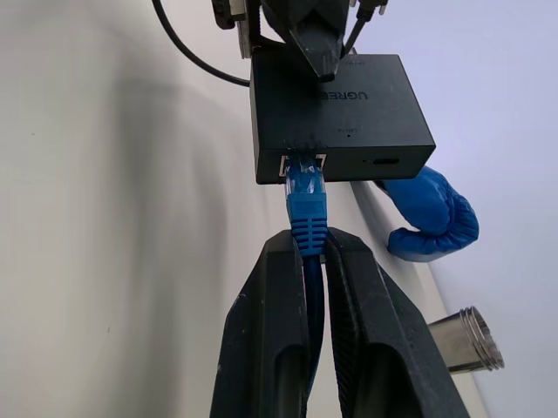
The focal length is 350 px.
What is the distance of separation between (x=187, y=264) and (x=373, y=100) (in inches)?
5.45

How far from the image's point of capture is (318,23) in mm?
126

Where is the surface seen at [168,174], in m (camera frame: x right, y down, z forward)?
(-0.071, -0.023, 0.228)

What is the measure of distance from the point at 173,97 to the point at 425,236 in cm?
41.1

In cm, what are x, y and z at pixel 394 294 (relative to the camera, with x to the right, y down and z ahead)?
(2.5, 1.8, 7.1)

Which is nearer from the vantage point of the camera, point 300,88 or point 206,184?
point 300,88

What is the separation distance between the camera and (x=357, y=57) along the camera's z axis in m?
0.15

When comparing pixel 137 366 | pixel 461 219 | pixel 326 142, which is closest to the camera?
pixel 326 142

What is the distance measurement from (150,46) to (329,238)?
0.26 meters

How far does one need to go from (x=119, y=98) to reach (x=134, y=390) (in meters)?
0.17

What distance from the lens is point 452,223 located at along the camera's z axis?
19.30 inches

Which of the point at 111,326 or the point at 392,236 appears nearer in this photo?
the point at 111,326

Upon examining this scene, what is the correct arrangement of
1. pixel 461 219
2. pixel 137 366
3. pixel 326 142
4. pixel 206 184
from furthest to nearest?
pixel 461 219, pixel 206 184, pixel 137 366, pixel 326 142

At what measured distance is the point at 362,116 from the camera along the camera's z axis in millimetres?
120

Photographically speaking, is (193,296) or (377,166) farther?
(193,296)

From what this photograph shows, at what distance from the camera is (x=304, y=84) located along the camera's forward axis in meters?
0.13

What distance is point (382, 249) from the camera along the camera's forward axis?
0.52 metres

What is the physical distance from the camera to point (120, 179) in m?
0.19

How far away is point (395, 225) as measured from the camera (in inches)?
24.86

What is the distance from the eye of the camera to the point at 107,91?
22.0 centimetres

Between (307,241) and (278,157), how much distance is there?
3.3cm

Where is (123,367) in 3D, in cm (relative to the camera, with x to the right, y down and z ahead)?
(-6.5, 6.8, 14.6)

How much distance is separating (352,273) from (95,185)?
155 millimetres
